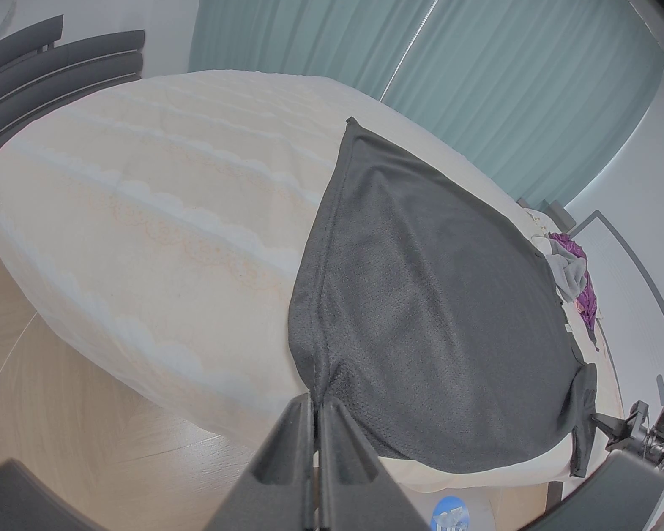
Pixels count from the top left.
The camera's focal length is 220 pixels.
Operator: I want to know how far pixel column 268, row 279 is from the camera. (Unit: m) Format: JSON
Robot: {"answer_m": 0.115}
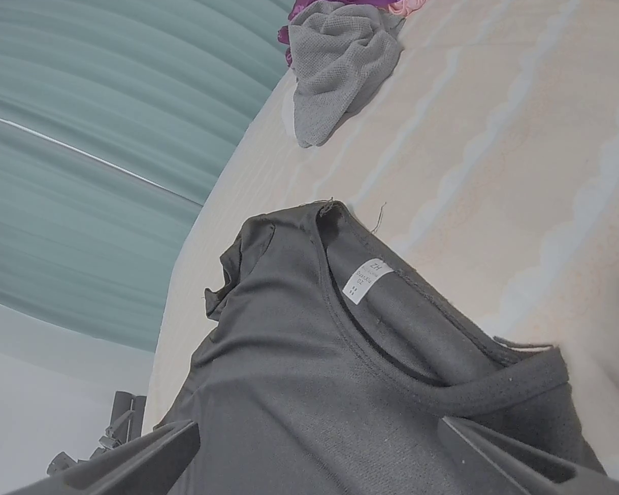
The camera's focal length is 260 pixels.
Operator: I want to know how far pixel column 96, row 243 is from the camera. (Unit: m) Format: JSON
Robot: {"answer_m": 1.541}
